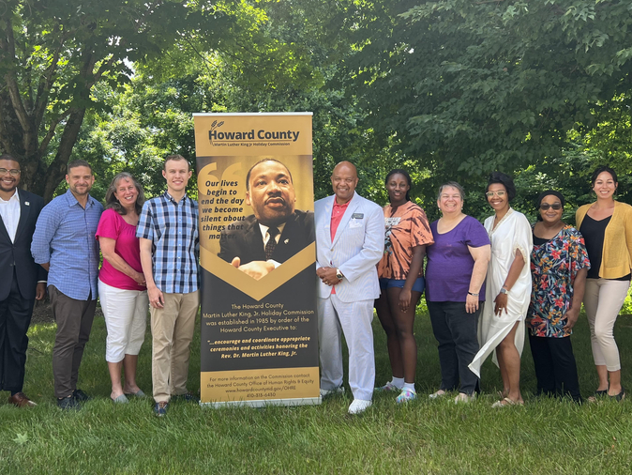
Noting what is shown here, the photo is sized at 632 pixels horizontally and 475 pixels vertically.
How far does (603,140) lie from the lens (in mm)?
12940

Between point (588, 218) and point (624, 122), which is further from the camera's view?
point (624, 122)

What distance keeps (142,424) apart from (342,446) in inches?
58.9

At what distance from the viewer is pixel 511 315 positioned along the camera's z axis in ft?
15.8

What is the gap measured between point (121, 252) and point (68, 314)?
2.22 ft

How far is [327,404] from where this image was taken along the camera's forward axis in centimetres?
495

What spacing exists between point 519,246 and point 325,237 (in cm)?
154

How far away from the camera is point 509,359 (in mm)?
4900

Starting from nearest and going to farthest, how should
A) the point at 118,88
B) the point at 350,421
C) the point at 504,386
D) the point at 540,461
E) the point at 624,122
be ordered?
the point at 540,461
the point at 350,421
the point at 504,386
the point at 118,88
the point at 624,122

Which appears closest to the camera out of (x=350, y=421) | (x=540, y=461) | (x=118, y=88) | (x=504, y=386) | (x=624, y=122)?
(x=540, y=461)

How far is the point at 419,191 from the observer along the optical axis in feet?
32.0

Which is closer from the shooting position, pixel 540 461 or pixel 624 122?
pixel 540 461

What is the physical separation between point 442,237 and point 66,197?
3.17 meters

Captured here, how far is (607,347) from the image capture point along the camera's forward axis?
508 cm

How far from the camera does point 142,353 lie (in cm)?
708

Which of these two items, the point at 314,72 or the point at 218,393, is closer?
the point at 218,393

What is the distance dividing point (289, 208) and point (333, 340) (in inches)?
47.5

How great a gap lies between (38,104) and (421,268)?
25.0 ft

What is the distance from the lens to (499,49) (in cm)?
681

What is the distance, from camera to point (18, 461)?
364 cm

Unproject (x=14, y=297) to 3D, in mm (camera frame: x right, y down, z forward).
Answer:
(-2521, 498, 4924)

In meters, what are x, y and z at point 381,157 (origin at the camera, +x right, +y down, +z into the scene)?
(1.29, -1.59, 12.05)

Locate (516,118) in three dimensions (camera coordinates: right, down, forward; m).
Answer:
(2.25, -1.33, 6.88)
